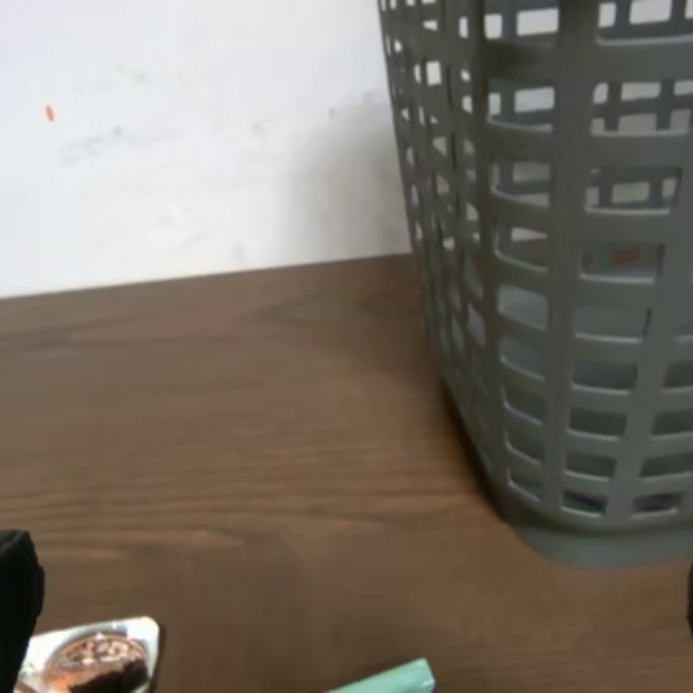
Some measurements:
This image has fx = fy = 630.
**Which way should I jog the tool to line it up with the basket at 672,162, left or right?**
To line up with the basket at 672,162, the gripper must shift right.

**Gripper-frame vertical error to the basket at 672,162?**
In the eye-in-hand camera, the up/down gap between the gripper's aim and the basket at 672,162 is 1.7 in up.

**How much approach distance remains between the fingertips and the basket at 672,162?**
The gripper's remaining advance to be level with the basket at 672,162 is 4.0 in.

